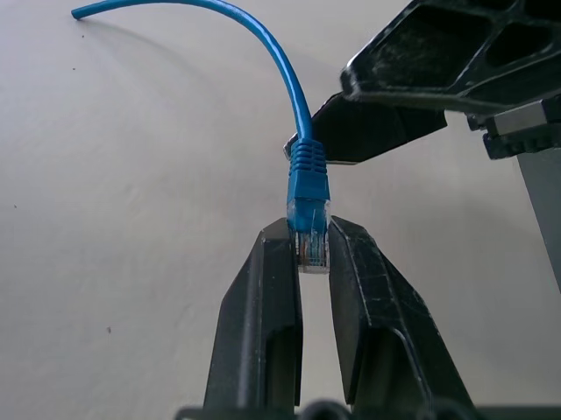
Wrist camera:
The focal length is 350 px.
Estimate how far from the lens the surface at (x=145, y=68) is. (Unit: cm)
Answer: Roughly 19.8cm from the viewpoint.
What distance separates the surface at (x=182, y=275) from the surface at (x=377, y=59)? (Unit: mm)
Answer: Roughly 102mm.
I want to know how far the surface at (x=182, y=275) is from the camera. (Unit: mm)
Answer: 134mm.
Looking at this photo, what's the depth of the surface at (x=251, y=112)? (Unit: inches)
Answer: Roughly 7.9in from the viewpoint.
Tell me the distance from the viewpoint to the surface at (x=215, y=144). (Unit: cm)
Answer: Depth: 17.9cm.
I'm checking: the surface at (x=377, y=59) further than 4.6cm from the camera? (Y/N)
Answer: Y
